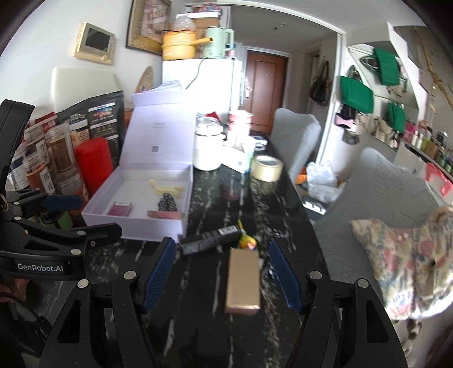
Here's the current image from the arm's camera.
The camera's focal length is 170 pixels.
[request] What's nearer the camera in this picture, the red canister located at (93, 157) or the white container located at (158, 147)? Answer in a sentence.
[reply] Looking at the red canister located at (93, 157) and the white container located at (158, 147), the camera sits closer to the red canister.
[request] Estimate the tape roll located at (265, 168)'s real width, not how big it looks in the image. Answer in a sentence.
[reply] In reality, the tape roll located at (265, 168) is 10.0 centimetres wide.
